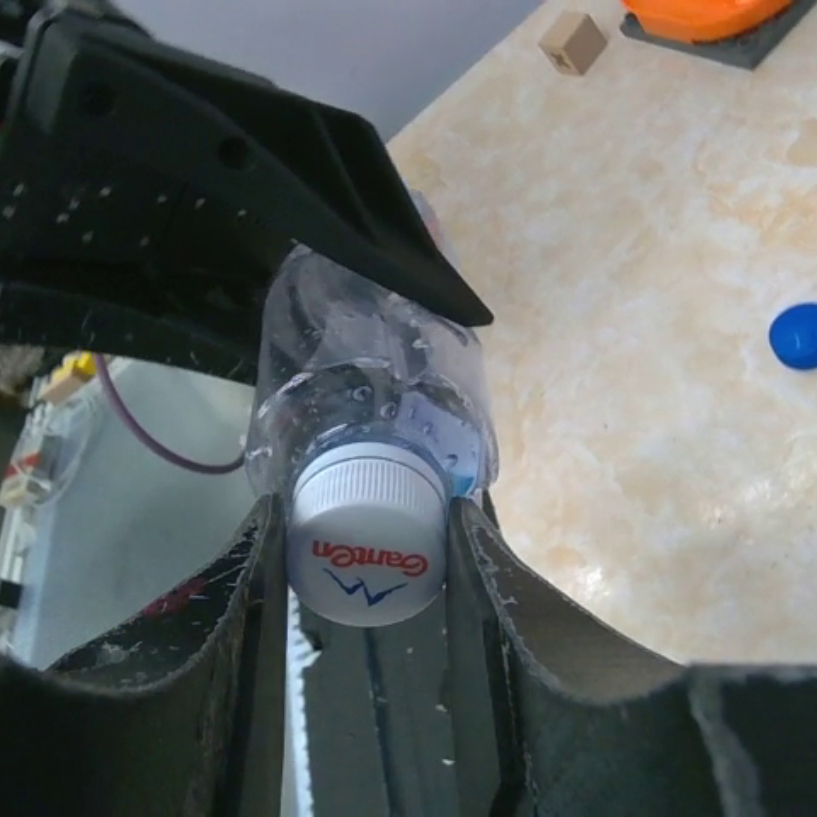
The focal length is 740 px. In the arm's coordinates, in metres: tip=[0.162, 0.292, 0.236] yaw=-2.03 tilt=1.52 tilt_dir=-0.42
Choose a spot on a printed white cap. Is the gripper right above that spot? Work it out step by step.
Printed white cap: at (363, 542)
Where the gripper would land: (375, 515)
Offset right in the image ≈ 0.008 m
Offset up in the image ≈ -0.013 m
Image right, in the arm's axes = (cos(yaw), sin(yaw)) = (cos(-2.03), sin(-2.03)) = (-0.443, -0.896)
Image up, in the arm's axes = (-sin(yaw), cos(yaw)) = (0.896, -0.443)
Move = offset right × image right + offset up × image up = 0.008 × (-0.443, -0.896) + (-0.013) × (0.896, -0.443) = (-0.015, -0.001) m
Target = tip + move = (0.162, 0.292) + (-0.015, -0.001) = (0.147, 0.291) m
Length of the move = √((-0.015)² + (-0.001)²) = 0.015 m
Lined up (within 0.02 m)? 0.015 < 0.02, so yes
